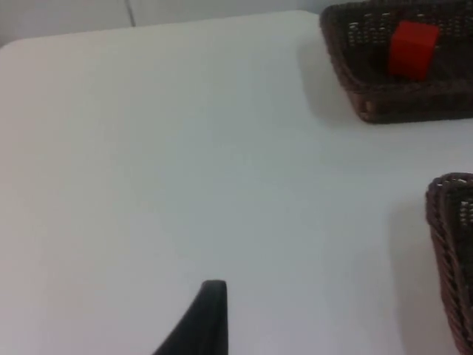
Query: Distance of the red cube from the lens in cm? Roughly is fine. Number only.
Result: 56
Query: Width of the red cube please. [cm] Roughly is fine. Number only.
Result: 5
